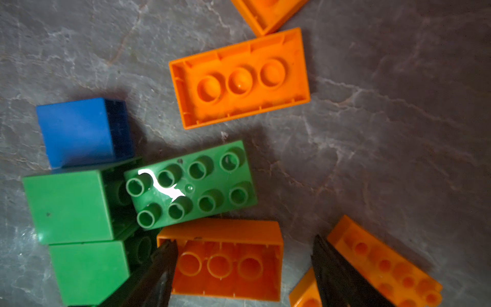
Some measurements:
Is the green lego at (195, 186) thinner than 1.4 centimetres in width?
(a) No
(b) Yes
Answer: a
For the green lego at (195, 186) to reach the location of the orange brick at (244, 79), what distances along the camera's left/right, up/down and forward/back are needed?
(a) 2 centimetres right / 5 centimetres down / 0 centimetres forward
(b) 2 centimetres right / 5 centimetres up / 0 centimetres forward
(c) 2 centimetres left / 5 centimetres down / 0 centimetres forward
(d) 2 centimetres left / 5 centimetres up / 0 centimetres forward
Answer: b
